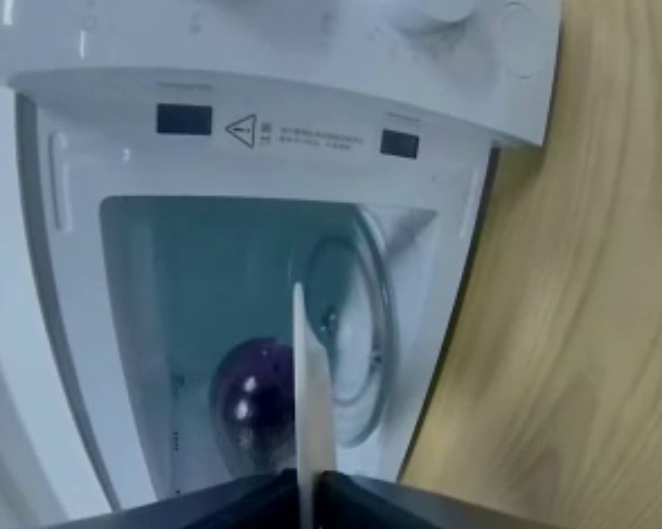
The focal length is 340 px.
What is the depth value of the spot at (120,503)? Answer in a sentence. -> The spot at (120,503) appears at a camera distance of 17.6 cm.
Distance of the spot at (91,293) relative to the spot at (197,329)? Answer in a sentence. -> Taking depth into account, the spot at (197,329) and the spot at (91,293) are 28.2 cm apart.
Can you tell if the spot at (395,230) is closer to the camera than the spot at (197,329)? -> yes
